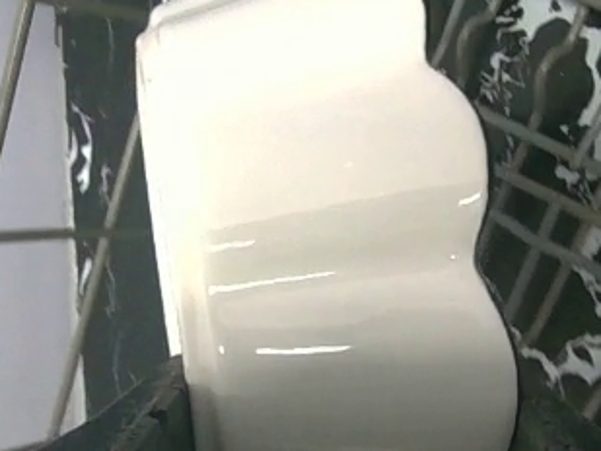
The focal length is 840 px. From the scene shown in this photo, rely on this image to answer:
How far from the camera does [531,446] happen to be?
0.11 meters

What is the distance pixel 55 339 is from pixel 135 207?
0.11 metres

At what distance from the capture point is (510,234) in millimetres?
266

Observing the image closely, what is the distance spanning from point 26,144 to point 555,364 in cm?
28.8

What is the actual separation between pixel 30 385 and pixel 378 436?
13.82 inches

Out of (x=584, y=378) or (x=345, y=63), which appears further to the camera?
(x=584, y=378)

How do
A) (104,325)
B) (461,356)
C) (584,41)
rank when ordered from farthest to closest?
1. (104,325)
2. (584,41)
3. (461,356)

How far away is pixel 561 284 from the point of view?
0.26 m

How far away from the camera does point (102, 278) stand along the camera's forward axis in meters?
0.39

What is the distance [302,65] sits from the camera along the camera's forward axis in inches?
4.86

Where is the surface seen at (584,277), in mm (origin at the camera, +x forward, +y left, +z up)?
(252, -87, -16)

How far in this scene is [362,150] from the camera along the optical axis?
0.394 ft

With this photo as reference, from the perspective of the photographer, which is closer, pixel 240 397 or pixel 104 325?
pixel 240 397

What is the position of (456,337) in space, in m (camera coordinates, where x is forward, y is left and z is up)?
(0.118, -0.022, -0.016)

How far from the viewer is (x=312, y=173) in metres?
0.12

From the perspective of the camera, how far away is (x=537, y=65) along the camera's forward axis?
260mm

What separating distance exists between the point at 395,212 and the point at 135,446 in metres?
0.05

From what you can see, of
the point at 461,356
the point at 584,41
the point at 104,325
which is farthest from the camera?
the point at 104,325

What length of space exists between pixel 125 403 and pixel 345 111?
0.169 ft

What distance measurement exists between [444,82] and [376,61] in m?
0.01

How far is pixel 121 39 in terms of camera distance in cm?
38.3

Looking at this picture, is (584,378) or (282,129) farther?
(584,378)

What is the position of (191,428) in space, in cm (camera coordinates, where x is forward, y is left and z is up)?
(13.1, 1.7, -3.2)
